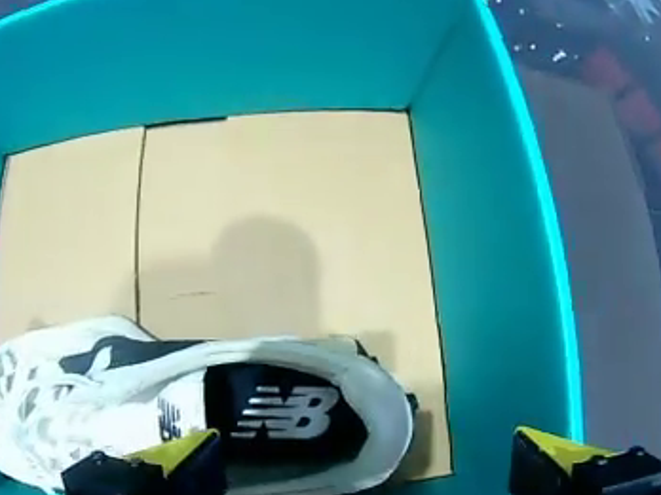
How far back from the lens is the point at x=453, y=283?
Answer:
25.0 centimetres.
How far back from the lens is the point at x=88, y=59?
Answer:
20.6 centimetres.
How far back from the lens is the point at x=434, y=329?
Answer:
27.4 centimetres.
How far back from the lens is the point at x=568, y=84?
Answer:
37.4 centimetres.
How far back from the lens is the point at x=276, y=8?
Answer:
20.2 centimetres.
